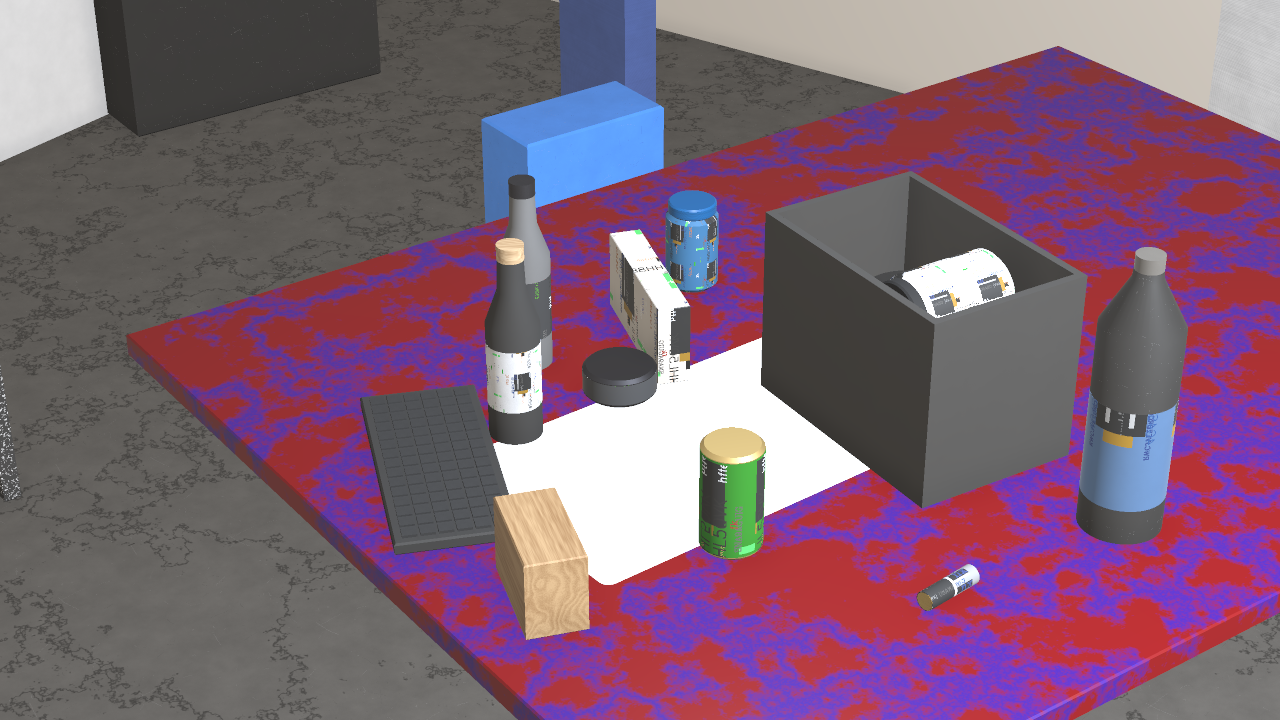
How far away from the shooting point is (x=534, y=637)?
7.260 feet

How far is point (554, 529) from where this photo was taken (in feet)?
7.293

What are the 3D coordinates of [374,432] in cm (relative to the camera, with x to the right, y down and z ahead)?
(-29.1, 7.9, 251.8)

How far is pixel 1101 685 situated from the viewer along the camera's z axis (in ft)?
7.071

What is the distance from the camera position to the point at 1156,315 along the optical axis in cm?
223.5

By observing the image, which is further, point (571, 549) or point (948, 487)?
point (948, 487)

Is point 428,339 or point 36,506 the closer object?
point 428,339

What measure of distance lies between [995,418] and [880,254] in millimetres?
301

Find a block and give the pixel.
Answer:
(541, 563)

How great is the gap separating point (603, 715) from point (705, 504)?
11.16 inches

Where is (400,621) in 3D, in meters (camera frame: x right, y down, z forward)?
(-0.374, 0.409, 3.598)

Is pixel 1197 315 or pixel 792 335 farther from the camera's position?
pixel 1197 315

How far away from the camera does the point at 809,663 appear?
2.181 m

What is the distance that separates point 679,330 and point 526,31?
10.652 feet

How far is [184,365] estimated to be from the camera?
8.774 feet

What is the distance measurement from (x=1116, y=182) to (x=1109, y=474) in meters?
0.872

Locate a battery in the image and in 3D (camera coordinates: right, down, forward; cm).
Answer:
(948,587), at (30.2, 22.3, 225.6)

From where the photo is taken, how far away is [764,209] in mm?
3027

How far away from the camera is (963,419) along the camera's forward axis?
2.385 m
